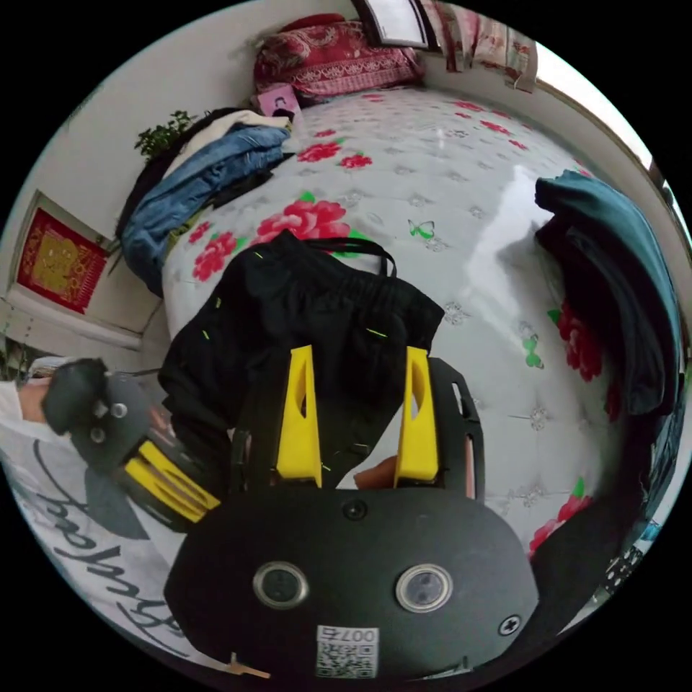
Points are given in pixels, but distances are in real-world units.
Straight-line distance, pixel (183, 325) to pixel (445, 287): 432mm.
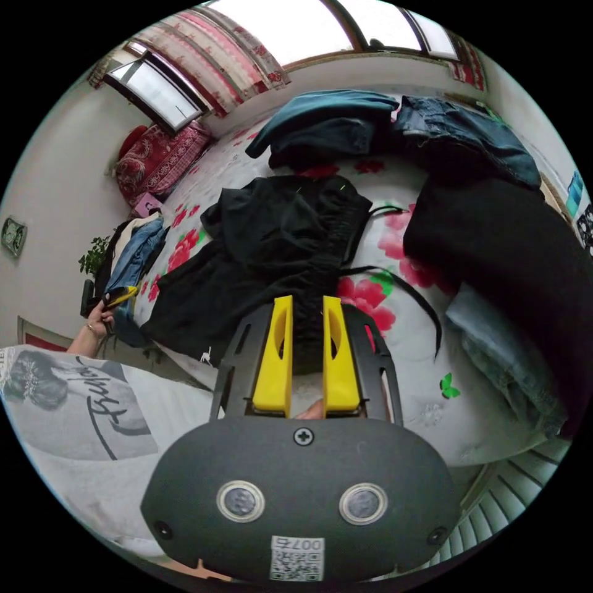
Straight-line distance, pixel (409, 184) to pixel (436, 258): 213mm.
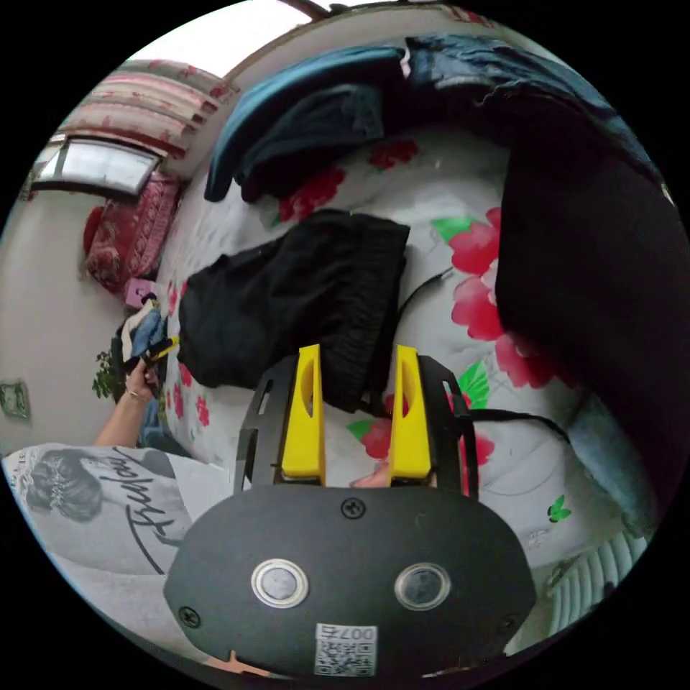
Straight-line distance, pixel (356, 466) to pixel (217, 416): 284mm.
